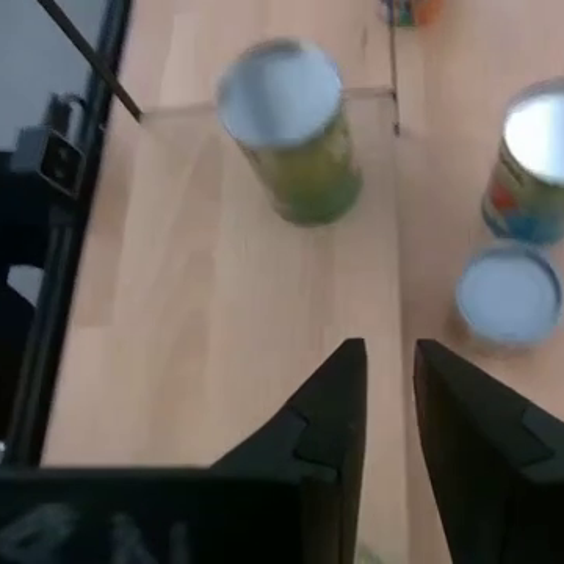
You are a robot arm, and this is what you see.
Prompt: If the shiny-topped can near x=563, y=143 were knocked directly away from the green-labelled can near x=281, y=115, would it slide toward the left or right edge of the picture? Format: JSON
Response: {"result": "right"}

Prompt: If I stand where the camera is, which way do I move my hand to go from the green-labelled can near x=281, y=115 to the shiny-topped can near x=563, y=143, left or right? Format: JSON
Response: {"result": "right"}

